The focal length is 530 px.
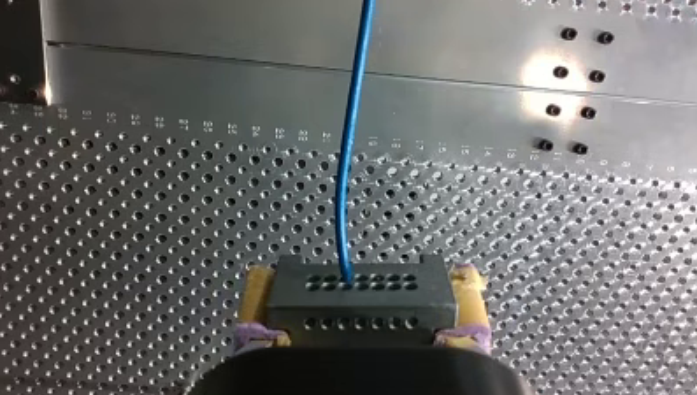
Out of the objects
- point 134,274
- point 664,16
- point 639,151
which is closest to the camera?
point 664,16

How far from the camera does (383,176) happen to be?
18.09 inches

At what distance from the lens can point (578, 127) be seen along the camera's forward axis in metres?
0.446

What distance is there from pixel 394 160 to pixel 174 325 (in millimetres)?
261

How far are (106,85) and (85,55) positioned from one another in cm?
2.7

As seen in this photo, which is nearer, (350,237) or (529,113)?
(529,113)

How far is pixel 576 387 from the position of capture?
520mm

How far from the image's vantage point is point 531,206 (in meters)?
0.466

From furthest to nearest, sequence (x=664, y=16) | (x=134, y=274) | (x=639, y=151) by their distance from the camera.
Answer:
(x=134, y=274), (x=639, y=151), (x=664, y=16)

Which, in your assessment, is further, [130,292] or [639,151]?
[130,292]

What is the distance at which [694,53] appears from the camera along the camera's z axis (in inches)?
16.87

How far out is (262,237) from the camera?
47.9cm

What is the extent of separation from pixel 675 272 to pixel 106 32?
537 millimetres

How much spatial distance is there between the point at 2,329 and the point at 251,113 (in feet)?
1.046

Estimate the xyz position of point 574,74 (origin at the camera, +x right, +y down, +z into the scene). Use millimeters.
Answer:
(185, -101, 434)

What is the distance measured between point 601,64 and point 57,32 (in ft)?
1.435

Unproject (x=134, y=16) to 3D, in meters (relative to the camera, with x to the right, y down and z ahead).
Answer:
(-0.168, -0.142, 0.423)

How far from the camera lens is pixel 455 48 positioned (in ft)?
1.406

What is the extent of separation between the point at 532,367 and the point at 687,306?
15.5 cm

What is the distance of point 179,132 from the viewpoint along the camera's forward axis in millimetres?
450

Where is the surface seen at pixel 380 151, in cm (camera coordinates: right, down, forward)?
(2.7, -3.9, 45.3)

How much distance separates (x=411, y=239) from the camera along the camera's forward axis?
0.476 m
